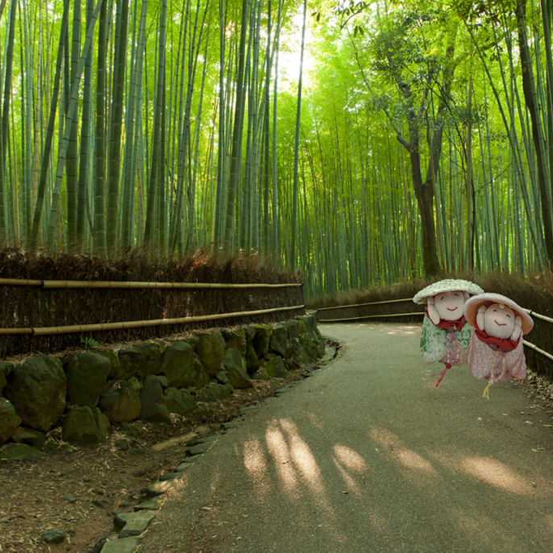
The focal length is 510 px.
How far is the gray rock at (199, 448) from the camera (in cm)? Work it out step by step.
Opposite edges: (186, 450), (211, 446)
Physical size ~ 13.4 cm
Size in pixels = sqrt((211 - 186)**2 + (450 - 446)**2) = 25 px
Distance from the camera = focal length * physical size / size in pixels = 510 * 13.4 / 25 = 273.4 cm
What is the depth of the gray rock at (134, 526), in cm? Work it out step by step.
Opposite edges: (118, 537), (154, 513)
Physical size ~ 17.0 cm
Size in pixels = sqrt((154 - 118)**2 + (537 - 513)**2) = 43 px
Distance from the camera = focal length * physical size / size in pixels = 510 * 17.0 / 43 = 201.6 cm
